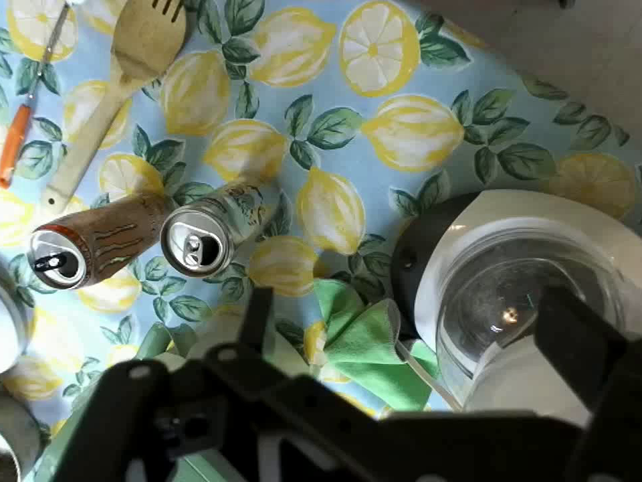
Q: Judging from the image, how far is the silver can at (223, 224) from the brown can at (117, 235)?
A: 13.0 centimetres
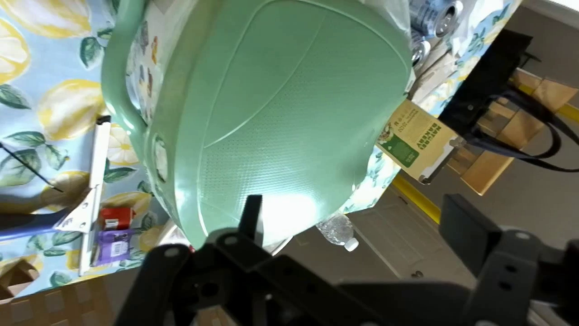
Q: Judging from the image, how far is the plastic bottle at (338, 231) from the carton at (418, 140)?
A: 29.7 centimetres
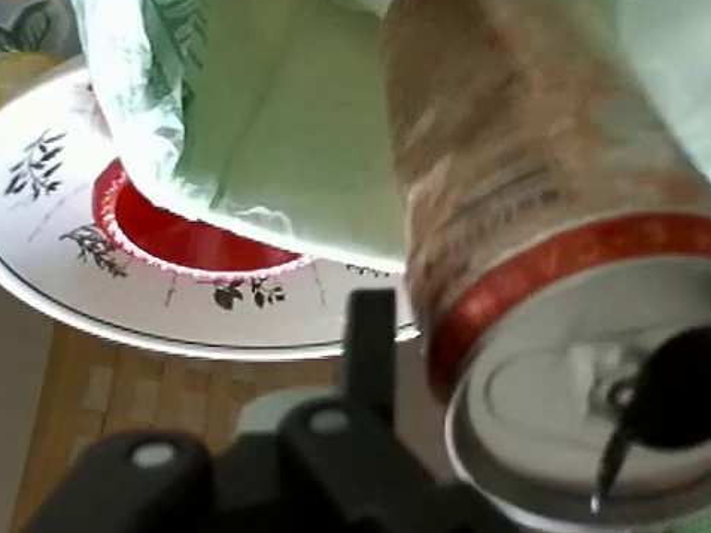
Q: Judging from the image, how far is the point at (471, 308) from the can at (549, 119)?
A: 3.8 centimetres
